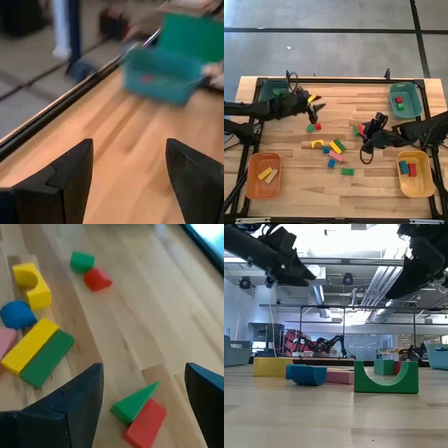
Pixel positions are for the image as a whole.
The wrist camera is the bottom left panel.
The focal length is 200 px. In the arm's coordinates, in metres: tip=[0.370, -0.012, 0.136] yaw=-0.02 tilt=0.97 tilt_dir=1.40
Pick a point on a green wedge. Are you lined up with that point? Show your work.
Green wedge: pixel (135, 401)
Going straight down, the gripper lands at: (108, 423)
Gap right in the image: about 0.024 m
Gap up in the image: about 0.017 m
Image right, in the arm's axes = (cos(yaw), sin(yaw)) = (cos(-0.02), sin(-0.02)) = (1.000, -0.020)
Image up, in the arm's axes = (-sin(yaw), cos(yaw)) = (0.020, 1.000)
Move = gap right * image right + gap up * image up = 0.024 * (1.000, -0.020) + 0.017 * (0.020, 1.000) = (0.024, 0.017) m
New position = tip + move = (0.370, -0.012) + (0.024, 0.017) = (0.394, 0.005) m
Length of the move = sqrt(0.024^2 + 0.017^2) = 0.029 m
Lined up (within 0.02 m)? 0.029 >= 0.02, so no
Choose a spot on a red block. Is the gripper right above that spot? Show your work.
Red block: pixel (146, 419)
Going straight down, the gripper lands at: (108, 423)
Gap right in the image: about 0.039 m
Gap up in the image: about 0.002 m
Image right, in the arm's axes = (cos(yaw), sin(yaw)) = (cos(-0.02), sin(-0.02)) = (1.000, -0.020)
Image up, in the arm's axes = (-sin(yaw), cos(yaw)) = (0.020, 1.000)
Move = gap right * image right + gap up * image up = 0.039 * (1.000, -0.020) + 0.002 * (0.020, 1.000) = (0.039, 0.001) m
New position = tip + move = (0.370, -0.012) + (0.039, 0.001) = (0.409, -0.011) m
Length of the move = sqrt(0.039^2 + 0.001^2) = 0.039 m
Lined up (within 0.02 m)? 0.039 >= 0.02, so no
